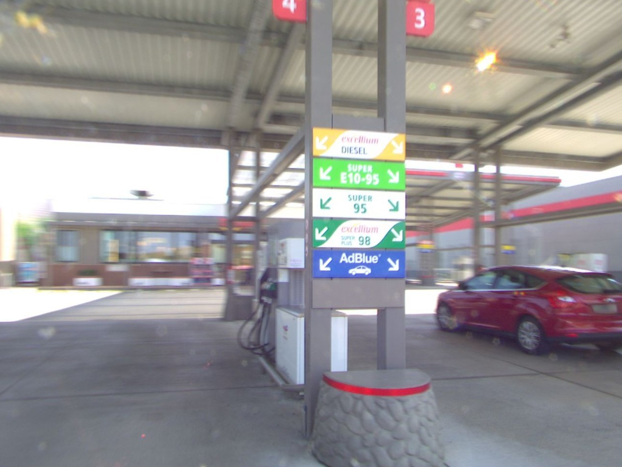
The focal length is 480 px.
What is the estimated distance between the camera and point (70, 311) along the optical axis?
1352 cm

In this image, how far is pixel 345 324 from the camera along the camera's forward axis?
17.7 feet

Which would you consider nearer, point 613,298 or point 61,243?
point 613,298

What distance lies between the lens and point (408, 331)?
14.4ft

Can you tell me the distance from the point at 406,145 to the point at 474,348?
554 cm

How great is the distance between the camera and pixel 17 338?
341 inches

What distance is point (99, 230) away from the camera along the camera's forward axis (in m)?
24.5

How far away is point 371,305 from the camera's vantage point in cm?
420

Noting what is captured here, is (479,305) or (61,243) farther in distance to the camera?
(61,243)

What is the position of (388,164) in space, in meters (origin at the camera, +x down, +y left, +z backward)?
(-0.59, -0.68, -4.36)

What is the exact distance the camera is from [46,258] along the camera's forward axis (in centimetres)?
2371

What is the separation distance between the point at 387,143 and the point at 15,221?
24.5 m

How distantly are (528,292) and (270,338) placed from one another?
14.9ft

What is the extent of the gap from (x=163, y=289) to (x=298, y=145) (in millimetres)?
19649

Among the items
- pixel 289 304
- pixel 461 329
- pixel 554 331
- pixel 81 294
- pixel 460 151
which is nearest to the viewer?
pixel 289 304

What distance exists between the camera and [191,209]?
25.8 metres

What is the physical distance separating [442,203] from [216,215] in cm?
1815

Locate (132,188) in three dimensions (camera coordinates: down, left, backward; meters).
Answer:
(-2.50, 10.41, -27.53)

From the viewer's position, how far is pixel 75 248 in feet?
79.2

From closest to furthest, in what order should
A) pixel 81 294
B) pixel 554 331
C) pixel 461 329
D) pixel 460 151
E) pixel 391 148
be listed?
pixel 391 148
pixel 554 331
pixel 461 329
pixel 460 151
pixel 81 294

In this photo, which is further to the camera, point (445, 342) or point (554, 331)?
point (445, 342)

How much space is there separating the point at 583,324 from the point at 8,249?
23.8 meters

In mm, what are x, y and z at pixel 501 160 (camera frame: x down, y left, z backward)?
(-1980, -5403, -14073)
